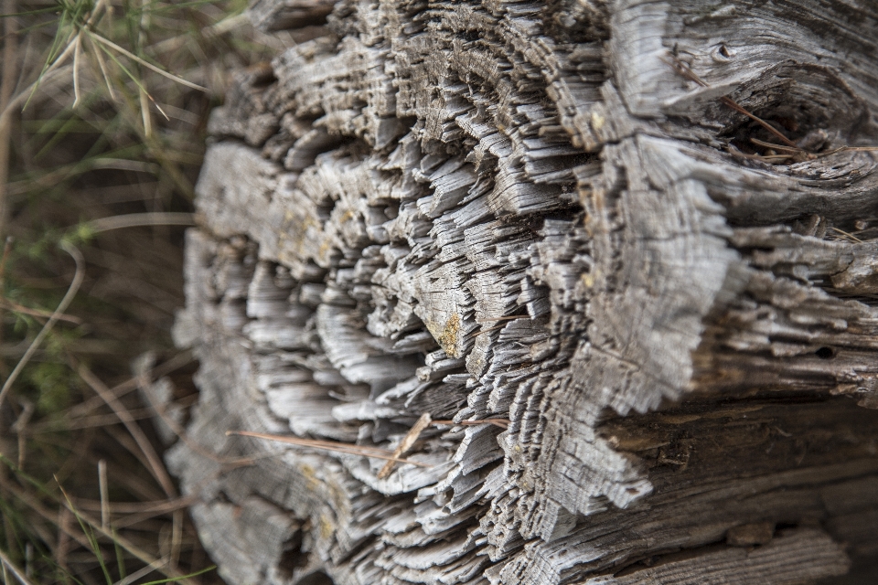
Which is at less depth: pixel (724, 65) or the brown stick seen at (328, 447)? Use a full sentence.
Of pixel (724, 65) and the brown stick seen at (328, 447), the camera is closer to pixel (724, 65).
How far does pixel (575, 317) lie from the point of view of this shot? Use a full sentence.
Along the camera's viewing axis, pixel (575, 317) is 21.6 centimeters out.
Next, the distance between pixel (575, 317) and the brown stick seen at (328, 447). Use a full sentence.
The real-world distance between pixel (575, 317) and the brown stick seen at (328, 447) is approximately 11.2 centimeters.
Camera distance of pixel (566, 251)? Use a full sentence.
The camera sees pixel (566, 251) at a depth of 21.6 centimeters.
What is the distance between pixel (634, 319) and pixel (566, 251), measured point to point? Use a full sentence.
Pixel (634, 319) and pixel (566, 251) sit about 2.6 centimeters from each other.
Please tell me the depth of pixel (634, 319) as seen from the camera. Use a full sentence.
From where the picture was taken, pixel (634, 319) is about 20.3 centimeters away.
